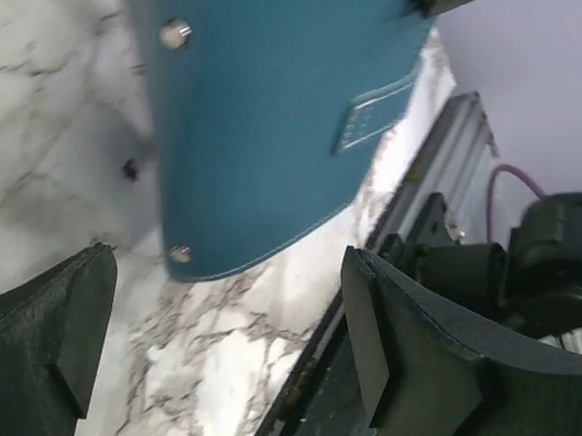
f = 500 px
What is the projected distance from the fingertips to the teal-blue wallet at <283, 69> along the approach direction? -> Estimated 1.6 cm.
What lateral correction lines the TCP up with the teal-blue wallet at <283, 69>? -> Best guess: 1.5 cm right.
